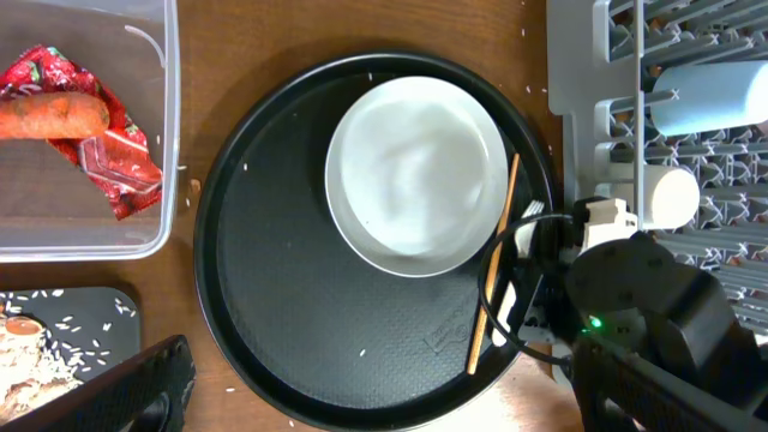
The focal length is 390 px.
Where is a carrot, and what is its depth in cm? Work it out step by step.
Pixel: (49, 115)
Edge pixels: (54, 93), (54, 138)
Apparent size = 138 - 93 = 45 px
Physical size ~ 3.1 cm
Distance = focal length * physical size / apparent size = 390 * 3.1 / 45 = 26.9 cm
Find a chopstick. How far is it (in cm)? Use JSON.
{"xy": [516, 160], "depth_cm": 41.4}
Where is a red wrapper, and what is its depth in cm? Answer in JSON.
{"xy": [111, 156], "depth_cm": 29.2}
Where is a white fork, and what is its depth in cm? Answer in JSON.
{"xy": [523, 235], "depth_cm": 42.1}
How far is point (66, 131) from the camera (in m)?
0.269
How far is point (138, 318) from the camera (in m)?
0.311
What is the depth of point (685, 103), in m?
0.400
